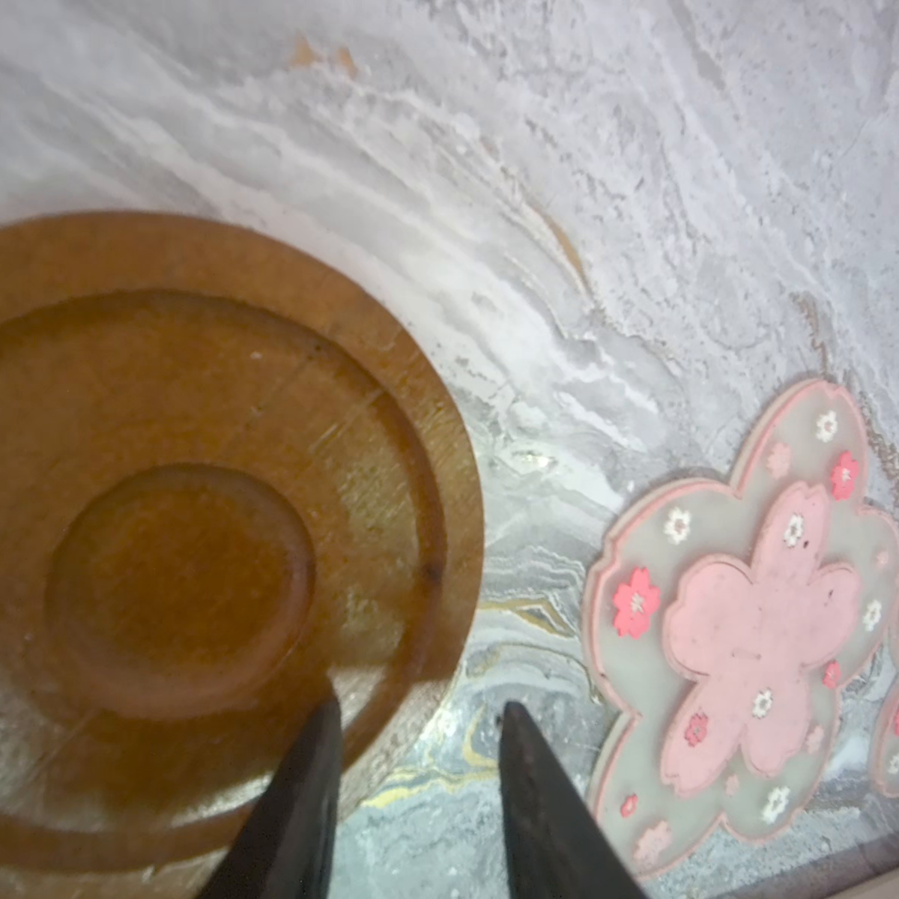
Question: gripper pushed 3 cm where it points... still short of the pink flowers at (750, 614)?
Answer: yes

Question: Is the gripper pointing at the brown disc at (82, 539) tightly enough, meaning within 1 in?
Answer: no

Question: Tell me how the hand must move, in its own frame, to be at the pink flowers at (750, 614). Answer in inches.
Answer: 4.2 in right, 1.2 in down, 2.2 in forward

